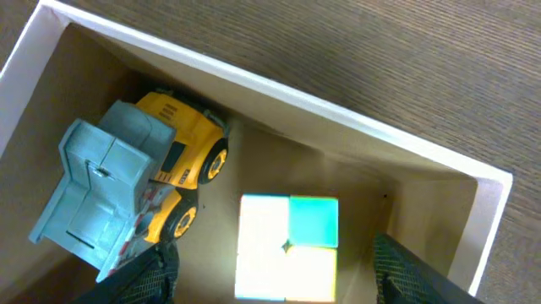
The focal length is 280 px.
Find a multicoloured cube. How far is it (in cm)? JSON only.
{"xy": [288, 227], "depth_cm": 13.9}
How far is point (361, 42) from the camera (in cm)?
20.7
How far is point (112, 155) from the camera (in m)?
0.126
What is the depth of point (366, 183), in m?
0.190
